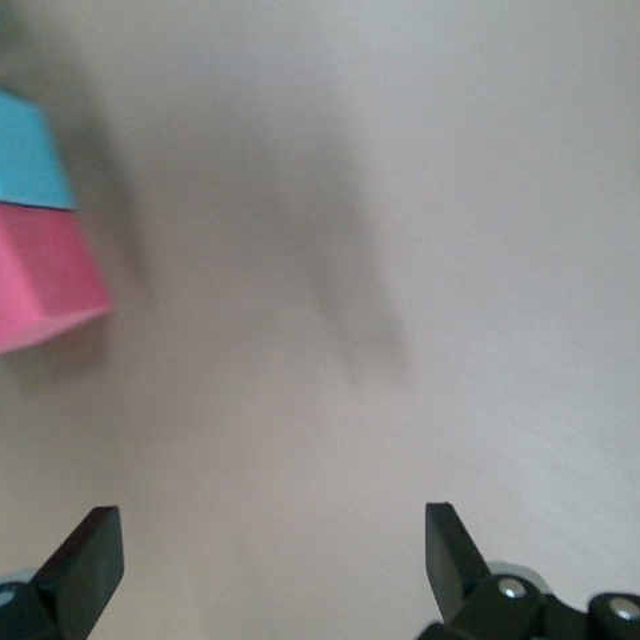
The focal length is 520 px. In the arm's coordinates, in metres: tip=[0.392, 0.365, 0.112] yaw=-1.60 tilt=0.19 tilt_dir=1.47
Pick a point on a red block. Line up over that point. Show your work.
Red block: pixel (6, 280)
Going straight down, the gripper lands at: (326, 412)
Gap right in the picture ≈ -0.141 m
Gap up in the picture ≈ 0.073 m
Picture right, in the arm's axes = (cos(yaw), sin(yaw)) = (cos(-1.60), sin(-1.60)) = (-0.029, -1.000)
Picture up, in the arm's axes = (-sin(yaw), cos(yaw)) = (1.000, -0.029)
Move = gap right * picture right + gap up * picture up = -0.141 * (-0.029, -1.000) + 0.073 * (1.000, -0.029) = (0.077, 0.139) m
New position = tip + move = (0.392, 0.365) + (0.077, 0.139) = (0.469, 0.504) m
Length of the move = sqrt(0.077^2 + 0.139^2) = 0.159 m
Lined up to begin with (within 0.02 m)? 0.159 >= 0.02, so no
